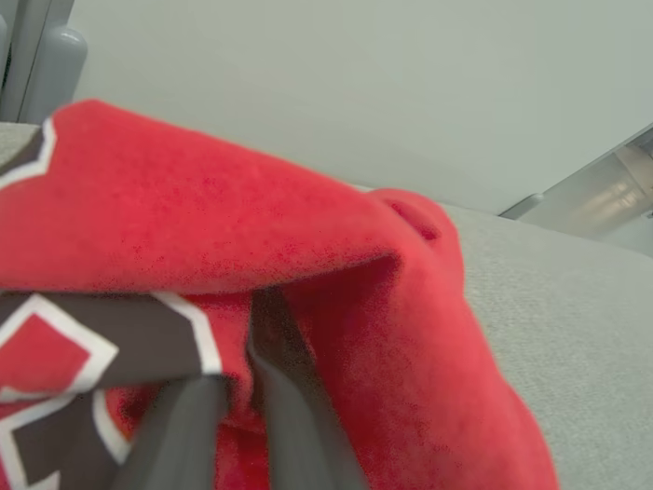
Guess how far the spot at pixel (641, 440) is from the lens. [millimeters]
Approximately 322 mm.
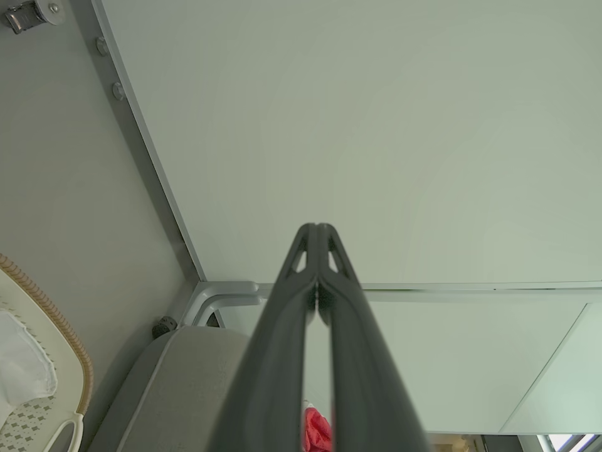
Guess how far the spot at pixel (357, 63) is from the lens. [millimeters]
Approximately 611 mm.
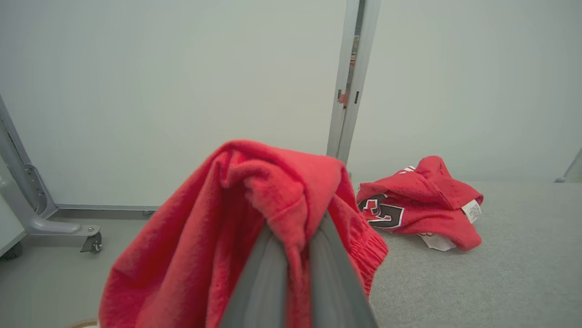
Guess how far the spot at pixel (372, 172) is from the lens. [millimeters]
Approximately 823 mm.
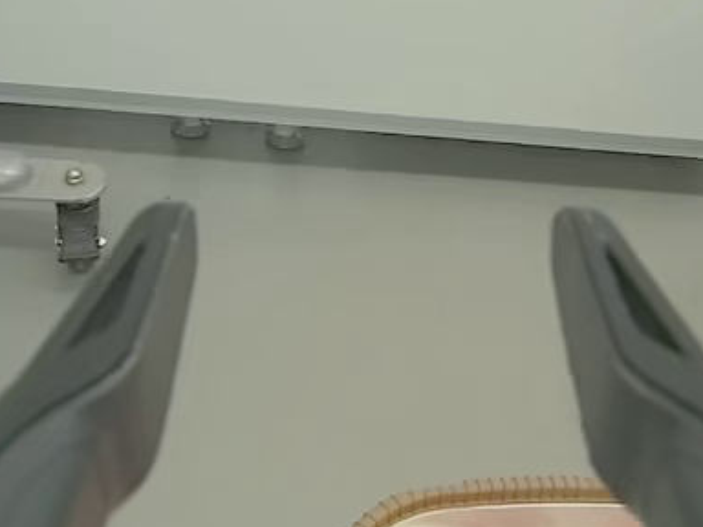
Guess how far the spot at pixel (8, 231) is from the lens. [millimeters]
Approximately 785 mm.
